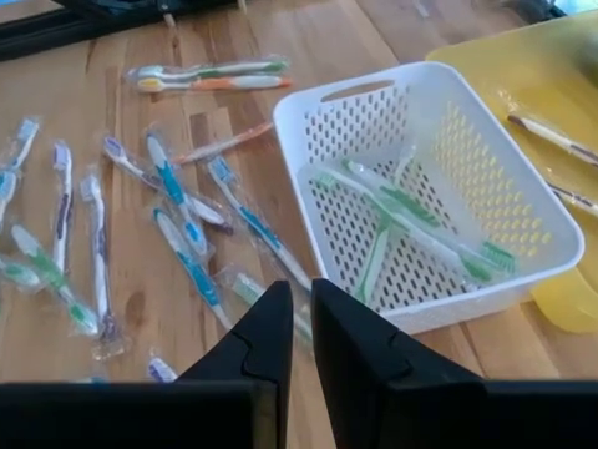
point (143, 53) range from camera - 52.5 cm
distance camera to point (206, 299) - 31.8 cm
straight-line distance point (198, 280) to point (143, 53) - 36.3 cm
